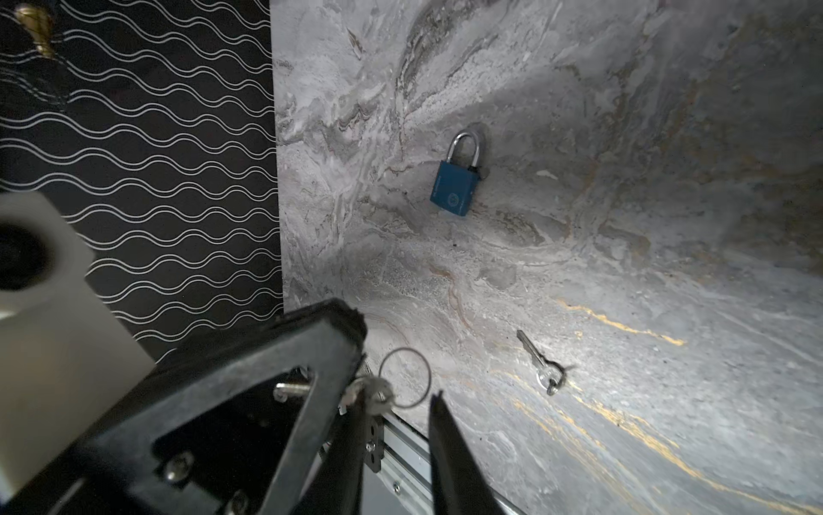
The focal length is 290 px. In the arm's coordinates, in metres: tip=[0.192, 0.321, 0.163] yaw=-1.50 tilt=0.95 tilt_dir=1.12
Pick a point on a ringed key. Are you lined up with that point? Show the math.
Ringed key: at (372, 392)
Where the gripper would land, going straight down: (569, 324)
Offset right in the picture ≈ -0.019 m
Offset up in the picture ≈ -0.003 m
Picture right, in the arm's axes = (cos(yaw), sin(yaw)) = (cos(-1.50), sin(-1.50)) = (0.071, -0.997)
Picture up, in the arm's axes = (-sin(yaw), cos(yaw)) = (0.997, 0.071)
Move = offset right × picture right + offset up × picture up = -0.019 × (0.071, -0.997) + (-0.003) × (0.997, 0.071) = (-0.004, 0.019) m
Target = tip + move = (0.192, 0.321) + (-0.004, 0.019) = (0.188, 0.340) m
Distance to move = √((-0.004)² + 0.019²) = 0.019 m
Lined up (within 0.02 m)? 0.019 < 0.02, so yes
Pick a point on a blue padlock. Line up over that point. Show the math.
Blue padlock: at (457, 187)
Where the gripper would land, going straight down: (569, 324)
Offset right in the picture ≈ -0.079 m
Offset up in the picture ≈ 0.092 m
Picture right, in the arm's axes = (cos(yaw), sin(yaw)) = (cos(-1.50), sin(-1.50)) = (0.071, -0.997)
Picture up, in the arm's axes = (-sin(yaw), cos(yaw)) = (0.997, 0.071)
Move = offset right × picture right + offset up × picture up = -0.079 × (0.071, -0.997) + 0.092 × (0.997, 0.071) = (0.086, 0.085) m
Target = tip + move = (0.192, 0.321) + (0.086, 0.085) = (0.278, 0.406) m
Distance to move = √(0.086² + 0.085²) = 0.121 m
Already lined up (within 0.02 m)? 0.121 ≥ 0.02, so no
